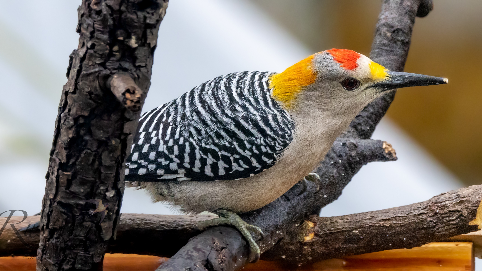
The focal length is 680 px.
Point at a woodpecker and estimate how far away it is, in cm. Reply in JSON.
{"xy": [253, 133], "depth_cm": 29.1}
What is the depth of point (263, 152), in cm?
28.7
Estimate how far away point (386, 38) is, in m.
0.396
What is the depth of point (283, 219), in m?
0.310
